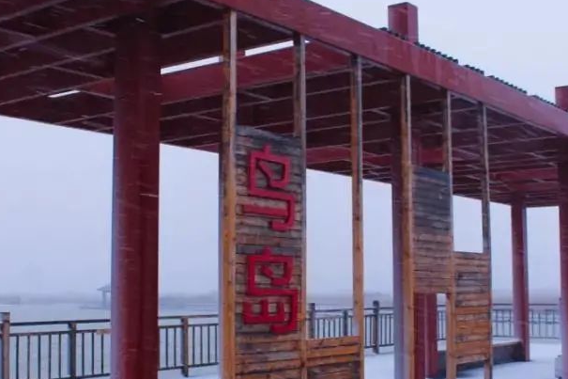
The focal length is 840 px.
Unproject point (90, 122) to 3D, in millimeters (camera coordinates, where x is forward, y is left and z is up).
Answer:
(11727, 2681, 922)

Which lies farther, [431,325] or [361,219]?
[431,325]

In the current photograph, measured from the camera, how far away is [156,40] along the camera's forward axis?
7543mm

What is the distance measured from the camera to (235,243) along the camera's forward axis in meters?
6.74

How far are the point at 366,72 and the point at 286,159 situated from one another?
2.59 m

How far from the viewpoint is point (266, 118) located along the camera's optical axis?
1174 centimetres

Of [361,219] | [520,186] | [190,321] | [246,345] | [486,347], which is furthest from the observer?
[520,186]

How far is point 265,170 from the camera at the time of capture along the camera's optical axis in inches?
282

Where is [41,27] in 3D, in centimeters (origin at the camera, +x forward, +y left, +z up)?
(761, 217, 144)

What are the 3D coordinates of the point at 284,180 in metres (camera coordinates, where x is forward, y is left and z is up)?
(7.34, 0.00, 0.08)

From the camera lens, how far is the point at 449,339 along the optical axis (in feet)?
31.8

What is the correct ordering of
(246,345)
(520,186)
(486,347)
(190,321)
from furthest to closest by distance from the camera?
1. (520,186)
2. (190,321)
3. (486,347)
4. (246,345)

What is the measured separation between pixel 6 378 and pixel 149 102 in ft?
20.9

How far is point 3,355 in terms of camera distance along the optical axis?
12.1m

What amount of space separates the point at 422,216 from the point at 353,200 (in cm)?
150

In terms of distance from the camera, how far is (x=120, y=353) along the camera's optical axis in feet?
23.4

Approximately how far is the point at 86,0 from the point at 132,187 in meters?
1.60

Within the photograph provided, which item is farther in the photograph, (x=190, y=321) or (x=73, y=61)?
(x=190, y=321)

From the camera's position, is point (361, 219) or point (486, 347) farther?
point (486, 347)

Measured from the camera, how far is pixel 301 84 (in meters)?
7.62

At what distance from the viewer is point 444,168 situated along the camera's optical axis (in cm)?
1001

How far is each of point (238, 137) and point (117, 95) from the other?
128cm

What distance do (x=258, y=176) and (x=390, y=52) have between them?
8.93 feet
